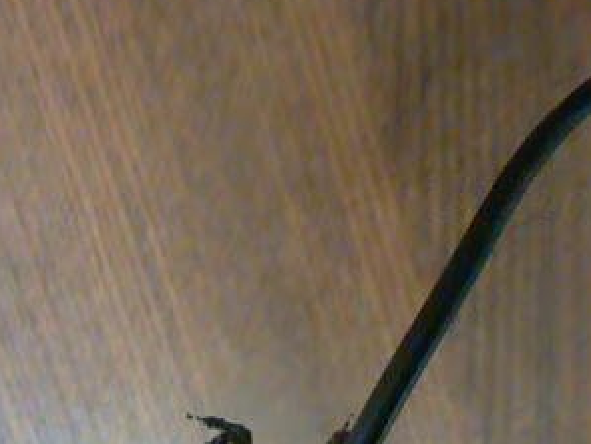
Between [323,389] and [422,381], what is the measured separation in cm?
2.2

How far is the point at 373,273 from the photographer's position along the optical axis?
5.35 inches

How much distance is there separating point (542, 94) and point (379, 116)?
3.2 cm

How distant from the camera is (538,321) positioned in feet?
0.44

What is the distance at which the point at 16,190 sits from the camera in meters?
0.14

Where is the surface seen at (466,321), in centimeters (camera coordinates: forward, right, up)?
(13.5, 3.6, -2.1)

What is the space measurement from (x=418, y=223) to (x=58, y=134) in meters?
0.08

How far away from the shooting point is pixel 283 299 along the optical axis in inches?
5.45

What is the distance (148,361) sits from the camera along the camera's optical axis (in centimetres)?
14.4

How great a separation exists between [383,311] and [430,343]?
0.01m

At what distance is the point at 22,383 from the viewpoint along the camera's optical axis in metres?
0.15

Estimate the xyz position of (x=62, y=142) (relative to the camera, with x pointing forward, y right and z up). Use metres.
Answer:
(0.139, -0.050, 0.017)

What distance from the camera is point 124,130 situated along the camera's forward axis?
137 mm

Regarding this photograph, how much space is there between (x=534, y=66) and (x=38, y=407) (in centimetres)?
13.0

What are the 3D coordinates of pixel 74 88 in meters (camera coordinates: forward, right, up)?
(0.137, -0.046, 0.028)

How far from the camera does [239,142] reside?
5.30 inches

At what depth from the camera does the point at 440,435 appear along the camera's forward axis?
5.49 inches

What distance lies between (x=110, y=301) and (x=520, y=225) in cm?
8.9
